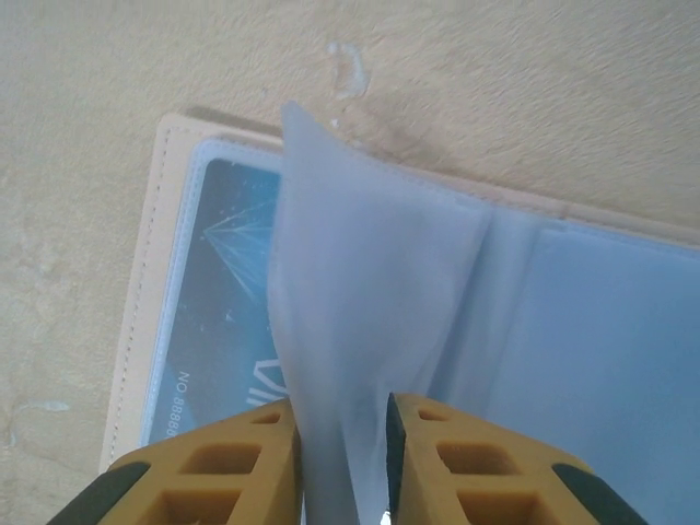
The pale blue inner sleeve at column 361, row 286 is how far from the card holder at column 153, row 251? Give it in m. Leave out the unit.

0.058

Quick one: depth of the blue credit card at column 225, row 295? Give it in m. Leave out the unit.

0.112

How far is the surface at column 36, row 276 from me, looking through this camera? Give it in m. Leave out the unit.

0.129

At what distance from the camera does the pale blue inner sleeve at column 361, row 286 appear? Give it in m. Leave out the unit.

0.109

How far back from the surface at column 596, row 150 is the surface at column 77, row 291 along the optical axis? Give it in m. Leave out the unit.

0.028

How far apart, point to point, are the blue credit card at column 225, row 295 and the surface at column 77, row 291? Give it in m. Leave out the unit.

0.051

